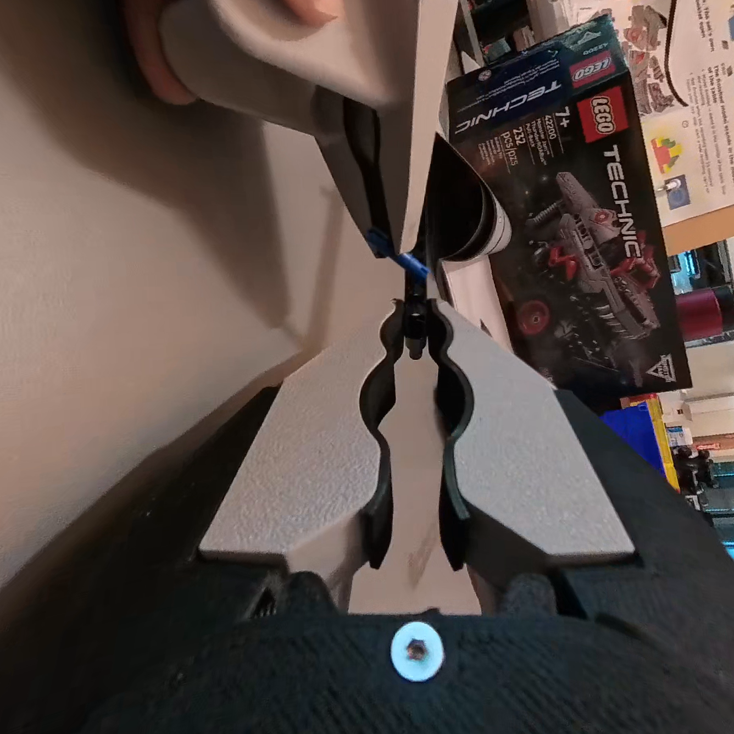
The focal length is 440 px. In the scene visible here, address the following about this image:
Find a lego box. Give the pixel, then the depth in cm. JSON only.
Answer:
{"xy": [590, 226], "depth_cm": 33.4}

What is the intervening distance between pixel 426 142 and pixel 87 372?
0.320 ft

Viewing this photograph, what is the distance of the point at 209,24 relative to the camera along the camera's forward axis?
0.360 feet

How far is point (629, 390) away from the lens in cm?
38.3

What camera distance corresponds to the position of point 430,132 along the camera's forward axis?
0.114 metres

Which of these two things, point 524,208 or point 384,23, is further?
point 524,208

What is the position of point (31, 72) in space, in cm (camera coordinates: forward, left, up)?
(10.0, 7.1, 6.3)

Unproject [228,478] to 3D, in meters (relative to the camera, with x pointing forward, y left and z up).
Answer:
(0.079, 0.022, -0.018)

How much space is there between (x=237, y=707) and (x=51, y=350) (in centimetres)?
7.7

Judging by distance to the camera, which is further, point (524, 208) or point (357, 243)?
point (524, 208)

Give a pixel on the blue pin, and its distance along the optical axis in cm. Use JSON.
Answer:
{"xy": [405, 259], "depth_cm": 13.5}

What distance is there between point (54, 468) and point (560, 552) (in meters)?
0.091

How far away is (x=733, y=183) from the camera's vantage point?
1.347ft

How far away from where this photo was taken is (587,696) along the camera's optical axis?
46mm

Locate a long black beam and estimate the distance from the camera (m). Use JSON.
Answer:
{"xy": [413, 321], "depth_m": 0.134}

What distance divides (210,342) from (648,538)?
0.110 meters

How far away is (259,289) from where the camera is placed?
0.145m

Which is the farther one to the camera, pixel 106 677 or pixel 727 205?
pixel 727 205

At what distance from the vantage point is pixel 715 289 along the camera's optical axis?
0.477 meters

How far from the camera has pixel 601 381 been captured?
391 mm
